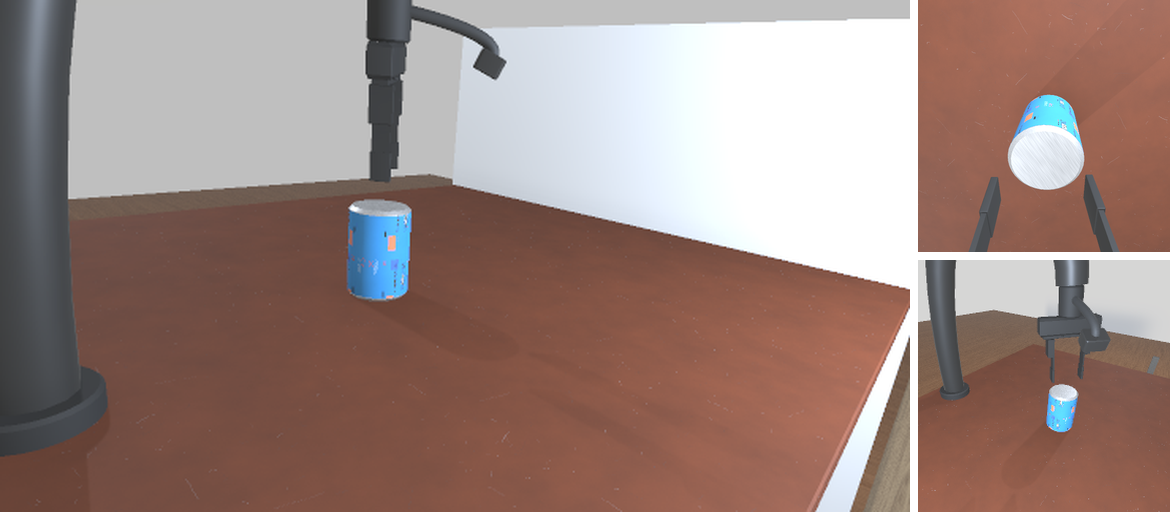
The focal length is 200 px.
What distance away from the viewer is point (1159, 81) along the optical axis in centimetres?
25.7

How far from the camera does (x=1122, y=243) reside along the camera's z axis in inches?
15.25

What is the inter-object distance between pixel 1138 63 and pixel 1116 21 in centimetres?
5.7

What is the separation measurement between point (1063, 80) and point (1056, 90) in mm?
18

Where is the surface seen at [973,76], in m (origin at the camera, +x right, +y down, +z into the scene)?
(-0.096, -0.067, 0.268)

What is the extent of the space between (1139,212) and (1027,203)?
202 mm

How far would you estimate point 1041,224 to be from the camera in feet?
1.241

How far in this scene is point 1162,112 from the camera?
27.3 cm

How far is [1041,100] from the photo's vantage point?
0.245 meters

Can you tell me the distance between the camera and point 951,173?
339 mm

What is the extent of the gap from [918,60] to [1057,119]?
21.1cm

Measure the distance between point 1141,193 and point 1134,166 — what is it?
0.058 meters

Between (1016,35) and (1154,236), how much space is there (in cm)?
42.6

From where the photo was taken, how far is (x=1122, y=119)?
0.922 feet

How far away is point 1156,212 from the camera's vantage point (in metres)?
0.350

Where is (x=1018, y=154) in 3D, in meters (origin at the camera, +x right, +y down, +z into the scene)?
(-0.024, 0.027, 0.185)

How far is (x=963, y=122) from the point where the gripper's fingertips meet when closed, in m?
0.196

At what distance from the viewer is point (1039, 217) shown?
37.0 centimetres

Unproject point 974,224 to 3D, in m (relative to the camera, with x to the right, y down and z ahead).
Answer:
(-0.137, 0.194, 0.388)
